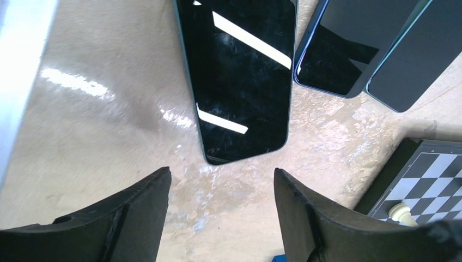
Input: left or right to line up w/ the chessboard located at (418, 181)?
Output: Right for the chessboard located at (418, 181).
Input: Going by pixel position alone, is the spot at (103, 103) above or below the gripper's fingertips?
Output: In the shot, the spot at (103, 103) is above the gripper's fingertips.
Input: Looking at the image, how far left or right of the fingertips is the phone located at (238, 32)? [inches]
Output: 0.4 in to the right, more or less.
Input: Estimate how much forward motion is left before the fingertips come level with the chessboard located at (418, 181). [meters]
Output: Around 0.061 m to go.
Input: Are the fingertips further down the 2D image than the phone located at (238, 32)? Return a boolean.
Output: True.
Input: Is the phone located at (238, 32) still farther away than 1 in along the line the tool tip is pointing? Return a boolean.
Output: True
